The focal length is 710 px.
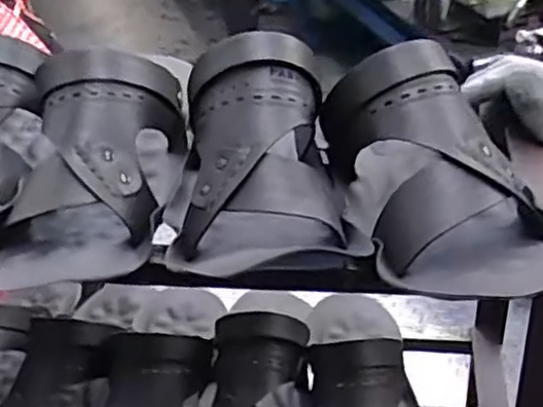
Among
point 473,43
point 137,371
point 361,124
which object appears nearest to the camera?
point 361,124

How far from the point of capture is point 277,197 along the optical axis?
39.4 centimetres

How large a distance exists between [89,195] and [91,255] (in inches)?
1.44

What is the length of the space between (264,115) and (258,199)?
61 mm

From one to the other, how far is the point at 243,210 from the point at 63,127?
5.41 inches

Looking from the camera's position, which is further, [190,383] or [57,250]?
[190,383]

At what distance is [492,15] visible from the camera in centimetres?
213.9

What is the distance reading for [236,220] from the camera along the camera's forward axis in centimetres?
39.3

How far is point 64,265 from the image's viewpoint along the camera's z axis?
39.8 centimetres

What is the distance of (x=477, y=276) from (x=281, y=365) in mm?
307

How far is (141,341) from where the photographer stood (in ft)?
2.013

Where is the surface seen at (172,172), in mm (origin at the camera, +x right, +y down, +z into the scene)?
(-72, -23, 516)

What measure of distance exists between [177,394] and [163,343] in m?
0.045

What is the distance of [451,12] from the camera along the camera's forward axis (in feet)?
6.964

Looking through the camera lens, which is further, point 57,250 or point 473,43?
point 473,43

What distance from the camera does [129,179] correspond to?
0.441 metres

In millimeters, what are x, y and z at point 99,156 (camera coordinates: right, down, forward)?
(-106, -29, 439)

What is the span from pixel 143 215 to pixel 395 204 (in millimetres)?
153

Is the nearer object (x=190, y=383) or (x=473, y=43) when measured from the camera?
(x=190, y=383)

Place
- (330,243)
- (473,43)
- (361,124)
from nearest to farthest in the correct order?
(330,243) < (361,124) < (473,43)

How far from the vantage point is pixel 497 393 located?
63.5cm

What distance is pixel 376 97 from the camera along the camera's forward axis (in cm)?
42.5

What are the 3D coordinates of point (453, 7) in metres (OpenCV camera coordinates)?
(0.536, -0.579, 2.097)
